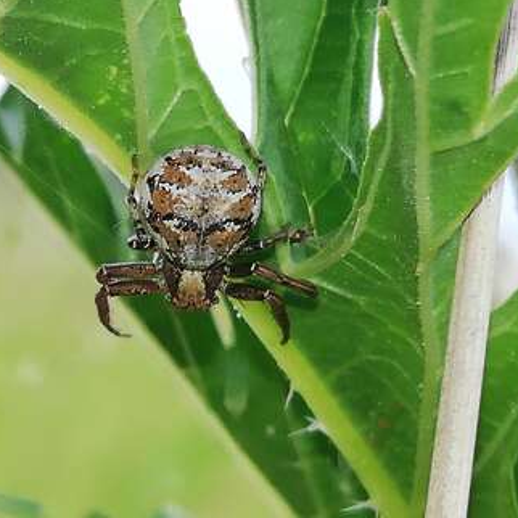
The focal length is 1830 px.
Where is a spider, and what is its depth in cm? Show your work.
Pixel: (198, 235)
Edge pixels: (100, 267), (309, 232)
Size in the image = sqrt((309 - 100)^2 + (267 - 232)^2) = 212 px
Real size ≈ 1.1 cm
Depth = focal length * real size / size in the image = 1830 * 1.1 / 212 = 9.5 cm
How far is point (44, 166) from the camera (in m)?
0.079
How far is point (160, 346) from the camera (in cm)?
8.2
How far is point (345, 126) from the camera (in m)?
0.074
